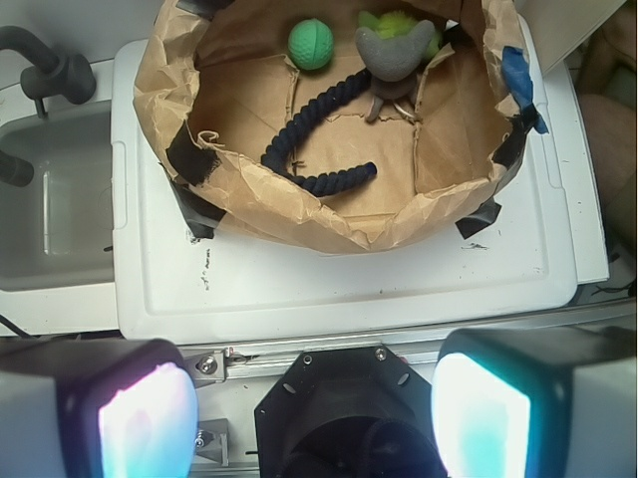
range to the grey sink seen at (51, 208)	35 centimetres.
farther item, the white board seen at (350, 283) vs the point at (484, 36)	The white board seen at (350, 283).
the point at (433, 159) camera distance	28 centimetres.
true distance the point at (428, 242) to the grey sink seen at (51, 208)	39 centimetres.
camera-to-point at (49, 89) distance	30 centimetres.
